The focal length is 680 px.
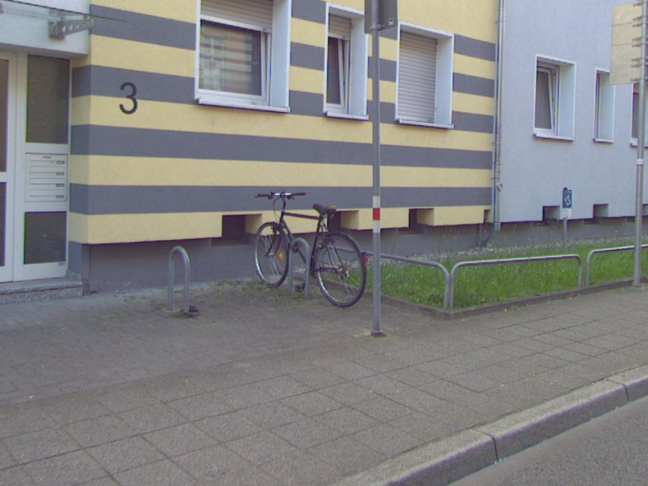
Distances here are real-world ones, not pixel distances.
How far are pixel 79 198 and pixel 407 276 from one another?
3573 mm

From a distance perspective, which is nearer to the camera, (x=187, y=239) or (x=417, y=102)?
(x=187, y=239)

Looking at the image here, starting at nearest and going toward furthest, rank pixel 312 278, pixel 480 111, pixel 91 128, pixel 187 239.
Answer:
pixel 91 128
pixel 312 278
pixel 187 239
pixel 480 111

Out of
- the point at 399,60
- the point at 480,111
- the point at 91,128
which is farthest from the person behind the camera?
the point at 480,111

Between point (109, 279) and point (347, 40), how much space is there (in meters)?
4.42

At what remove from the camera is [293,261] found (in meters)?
7.14

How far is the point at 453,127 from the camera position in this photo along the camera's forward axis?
10.2m

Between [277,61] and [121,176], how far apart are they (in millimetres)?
2508

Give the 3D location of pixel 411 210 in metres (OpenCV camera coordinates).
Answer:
(1.31, -0.48, 10.41)

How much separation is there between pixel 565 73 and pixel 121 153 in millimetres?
8961

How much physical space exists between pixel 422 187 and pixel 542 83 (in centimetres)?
460

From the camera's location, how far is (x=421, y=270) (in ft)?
26.2

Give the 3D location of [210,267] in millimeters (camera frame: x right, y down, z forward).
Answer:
(-1275, 258, 7659)

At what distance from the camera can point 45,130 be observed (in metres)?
6.54

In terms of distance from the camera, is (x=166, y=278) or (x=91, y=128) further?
(x=166, y=278)

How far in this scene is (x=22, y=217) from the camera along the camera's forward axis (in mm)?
6457

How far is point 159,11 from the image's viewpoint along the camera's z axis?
6741 mm

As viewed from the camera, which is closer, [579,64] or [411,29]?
[411,29]

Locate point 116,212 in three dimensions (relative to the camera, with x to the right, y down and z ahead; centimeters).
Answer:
(-205, -29, 667)

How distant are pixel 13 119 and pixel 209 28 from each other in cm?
251

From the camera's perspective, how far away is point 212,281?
747 centimetres

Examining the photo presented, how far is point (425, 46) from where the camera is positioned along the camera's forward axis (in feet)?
32.9

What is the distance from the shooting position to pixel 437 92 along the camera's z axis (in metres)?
10.3
